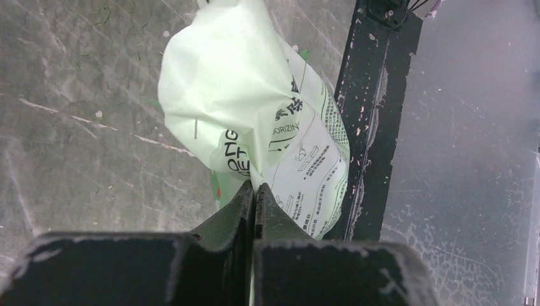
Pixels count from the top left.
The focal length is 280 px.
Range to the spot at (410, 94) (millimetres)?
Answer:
431
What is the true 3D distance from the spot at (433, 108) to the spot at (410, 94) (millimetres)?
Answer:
55
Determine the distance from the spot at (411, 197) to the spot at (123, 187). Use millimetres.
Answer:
394
